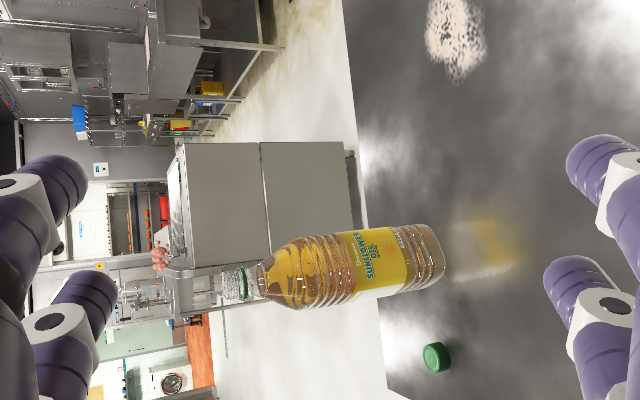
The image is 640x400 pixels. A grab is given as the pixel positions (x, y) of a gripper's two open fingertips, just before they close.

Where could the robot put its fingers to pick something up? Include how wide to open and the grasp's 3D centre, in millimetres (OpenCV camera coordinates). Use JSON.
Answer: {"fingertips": [[432, 334], [447, 379]], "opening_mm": 57, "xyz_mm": [157, 205, 570]}

